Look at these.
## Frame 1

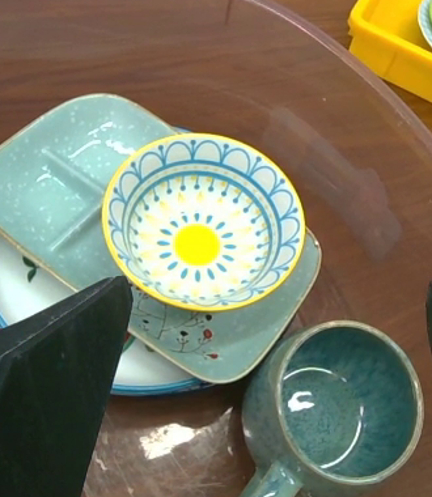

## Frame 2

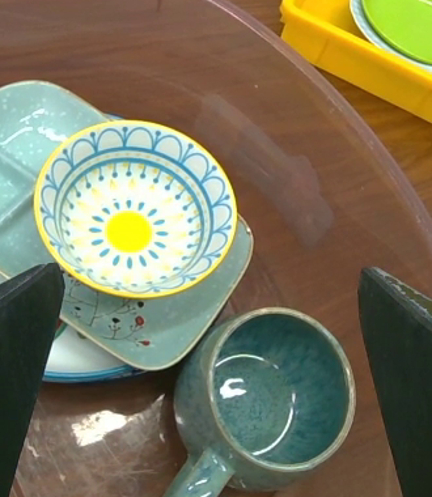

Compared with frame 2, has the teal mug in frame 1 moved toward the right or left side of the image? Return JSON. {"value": "right"}
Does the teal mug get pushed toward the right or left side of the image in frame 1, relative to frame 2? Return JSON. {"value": "right"}
